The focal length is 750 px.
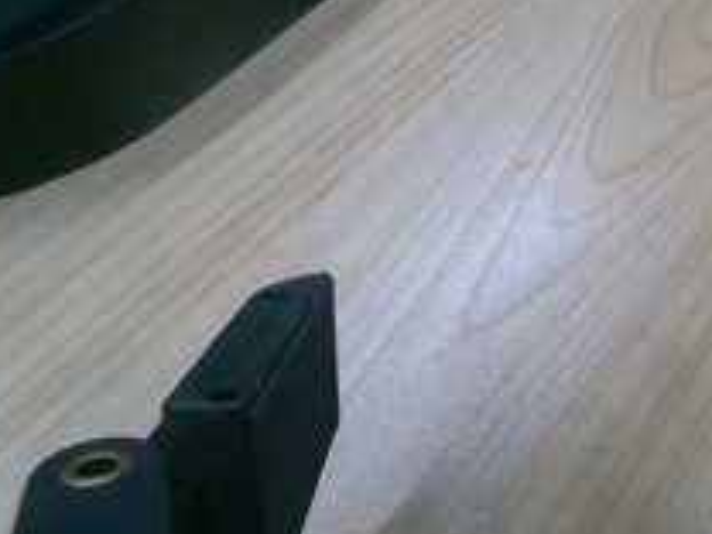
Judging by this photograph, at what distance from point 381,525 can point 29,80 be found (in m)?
0.113

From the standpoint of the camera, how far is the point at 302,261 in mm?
153

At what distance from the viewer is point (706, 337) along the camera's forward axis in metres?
0.127

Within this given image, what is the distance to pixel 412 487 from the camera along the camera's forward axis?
4.79 inches

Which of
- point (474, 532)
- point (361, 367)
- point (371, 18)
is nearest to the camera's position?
point (474, 532)

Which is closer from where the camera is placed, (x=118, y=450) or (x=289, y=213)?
(x=118, y=450)

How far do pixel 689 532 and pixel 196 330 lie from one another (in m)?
0.095

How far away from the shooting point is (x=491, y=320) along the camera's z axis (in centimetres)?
13.7

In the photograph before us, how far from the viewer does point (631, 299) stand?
0.134 m

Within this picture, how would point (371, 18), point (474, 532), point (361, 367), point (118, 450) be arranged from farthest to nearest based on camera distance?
point (371, 18) > point (361, 367) > point (474, 532) > point (118, 450)

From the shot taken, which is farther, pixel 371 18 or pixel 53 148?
pixel 371 18

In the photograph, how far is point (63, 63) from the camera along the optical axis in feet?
0.531

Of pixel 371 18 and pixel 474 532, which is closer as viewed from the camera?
pixel 474 532

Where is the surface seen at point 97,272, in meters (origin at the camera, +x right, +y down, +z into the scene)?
(-0.052, 0.001, 0.161)

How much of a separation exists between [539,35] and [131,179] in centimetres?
10.2

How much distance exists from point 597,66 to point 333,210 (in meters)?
0.072

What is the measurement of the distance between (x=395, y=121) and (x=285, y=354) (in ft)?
0.335

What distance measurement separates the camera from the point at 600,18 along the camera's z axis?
18.1 centimetres

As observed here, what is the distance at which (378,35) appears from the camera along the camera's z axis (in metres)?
0.191

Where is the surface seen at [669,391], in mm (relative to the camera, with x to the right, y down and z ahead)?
(54, 22, 122)

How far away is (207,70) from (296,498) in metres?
0.128

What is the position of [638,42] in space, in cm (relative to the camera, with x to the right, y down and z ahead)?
(6.9, -5.5, 17.4)

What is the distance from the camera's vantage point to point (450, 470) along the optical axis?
122 millimetres
